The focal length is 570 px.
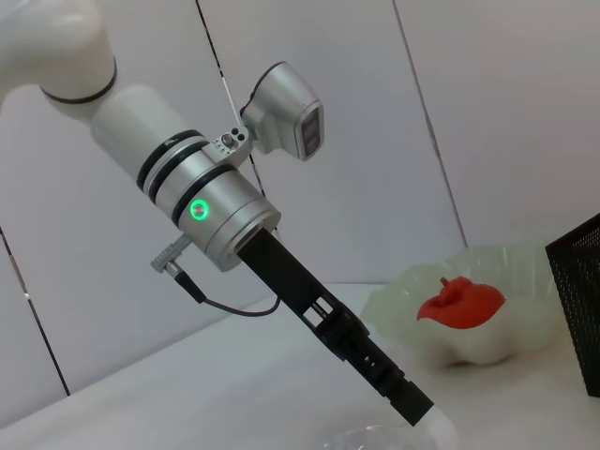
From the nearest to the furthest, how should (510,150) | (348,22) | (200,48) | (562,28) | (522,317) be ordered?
(522,317) < (562,28) < (510,150) < (348,22) < (200,48)

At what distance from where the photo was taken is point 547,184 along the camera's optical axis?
0.582m

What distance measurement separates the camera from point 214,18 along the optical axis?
0.951 meters

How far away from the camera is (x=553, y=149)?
0.564 metres

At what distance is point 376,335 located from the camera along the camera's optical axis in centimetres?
63.6

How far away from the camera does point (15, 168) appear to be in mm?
849

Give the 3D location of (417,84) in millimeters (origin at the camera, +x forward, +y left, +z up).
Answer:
(669, -131, 166)

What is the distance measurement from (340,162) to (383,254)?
0.487 ft

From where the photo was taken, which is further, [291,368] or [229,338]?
[229,338]

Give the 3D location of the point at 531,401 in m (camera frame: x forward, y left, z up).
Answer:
(0.405, -0.159, -0.124)

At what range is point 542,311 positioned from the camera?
0.436 m

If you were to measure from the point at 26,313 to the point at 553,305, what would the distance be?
0.742 meters

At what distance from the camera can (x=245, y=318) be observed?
91.3 centimetres

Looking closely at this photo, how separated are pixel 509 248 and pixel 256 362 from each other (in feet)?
1.051

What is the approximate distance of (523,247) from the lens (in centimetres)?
58.2

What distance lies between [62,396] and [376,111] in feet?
2.090

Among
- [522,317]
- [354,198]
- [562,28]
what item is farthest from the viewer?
[354,198]

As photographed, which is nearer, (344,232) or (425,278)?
(425,278)

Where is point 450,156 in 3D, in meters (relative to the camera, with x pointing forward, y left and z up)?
(0.668, -0.169, 0.082)

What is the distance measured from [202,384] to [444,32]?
1.581ft

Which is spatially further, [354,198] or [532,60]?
[354,198]

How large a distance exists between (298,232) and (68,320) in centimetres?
39.0

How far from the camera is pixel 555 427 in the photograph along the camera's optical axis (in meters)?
0.366
